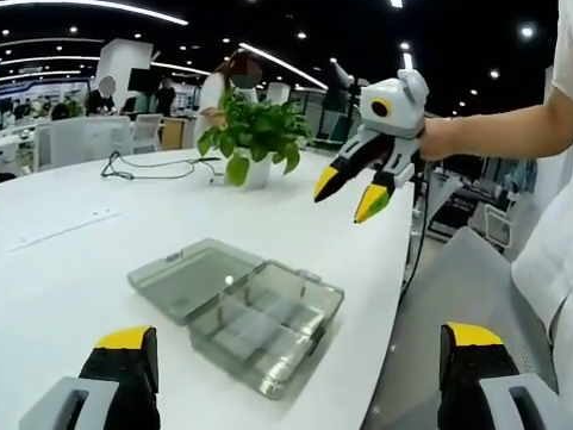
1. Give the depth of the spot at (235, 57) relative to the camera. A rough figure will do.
1279 mm.
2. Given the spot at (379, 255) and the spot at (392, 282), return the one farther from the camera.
The spot at (379, 255).
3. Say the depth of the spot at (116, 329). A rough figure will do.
218 mm.
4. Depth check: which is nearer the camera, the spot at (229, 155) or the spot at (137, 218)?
The spot at (137, 218).
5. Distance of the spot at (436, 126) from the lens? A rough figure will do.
282 mm.
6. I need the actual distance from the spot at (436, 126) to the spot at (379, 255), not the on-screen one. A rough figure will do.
310 mm.
